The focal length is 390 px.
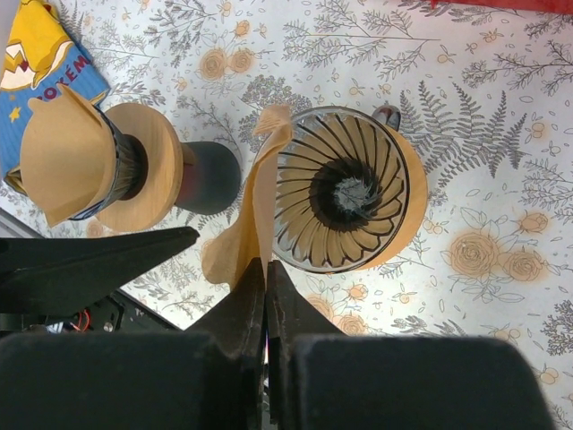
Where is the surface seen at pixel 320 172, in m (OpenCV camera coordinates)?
(0.027, -0.034, 0.312)

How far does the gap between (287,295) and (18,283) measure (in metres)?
0.101

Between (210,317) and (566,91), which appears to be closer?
(210,317)

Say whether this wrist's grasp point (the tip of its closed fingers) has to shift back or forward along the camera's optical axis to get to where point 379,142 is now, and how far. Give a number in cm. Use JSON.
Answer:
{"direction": "forward", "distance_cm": 12.0}

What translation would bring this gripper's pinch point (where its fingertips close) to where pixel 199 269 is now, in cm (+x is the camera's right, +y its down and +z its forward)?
(-10.5, 4.9, 34.2)

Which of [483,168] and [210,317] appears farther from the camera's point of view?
[483,168]

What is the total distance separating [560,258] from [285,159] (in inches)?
10.06

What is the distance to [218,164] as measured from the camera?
43.5cm

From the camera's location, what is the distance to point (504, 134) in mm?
357

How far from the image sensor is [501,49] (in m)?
0.358

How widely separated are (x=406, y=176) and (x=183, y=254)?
34.5cm

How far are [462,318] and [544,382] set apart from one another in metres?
0.082

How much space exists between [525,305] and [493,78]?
20.7 centimetres

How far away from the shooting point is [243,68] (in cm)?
46.4

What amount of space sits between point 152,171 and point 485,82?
0.313 m

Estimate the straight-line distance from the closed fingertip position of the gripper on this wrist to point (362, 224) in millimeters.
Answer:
157

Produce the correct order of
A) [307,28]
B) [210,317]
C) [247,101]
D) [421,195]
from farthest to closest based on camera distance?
[247,101] > [307,28] > [421,195] > [210,317]

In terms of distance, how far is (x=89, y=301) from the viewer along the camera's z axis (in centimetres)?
17.6

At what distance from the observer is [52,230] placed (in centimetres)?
60.8

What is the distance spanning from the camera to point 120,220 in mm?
353

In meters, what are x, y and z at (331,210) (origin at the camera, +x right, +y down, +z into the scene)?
(0.036, -0.003, 0.319)

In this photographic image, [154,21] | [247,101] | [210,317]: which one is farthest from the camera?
[154,21]

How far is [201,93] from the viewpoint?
48.9 cm

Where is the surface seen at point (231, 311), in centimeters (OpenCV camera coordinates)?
(-1.3, 2.3, 9.0)

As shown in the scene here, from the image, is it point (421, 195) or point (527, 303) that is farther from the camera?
point (527, 303)

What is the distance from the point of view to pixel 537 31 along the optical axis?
1.138 ft

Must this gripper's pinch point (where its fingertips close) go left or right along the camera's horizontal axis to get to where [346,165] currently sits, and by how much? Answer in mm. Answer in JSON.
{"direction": "right", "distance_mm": 54}
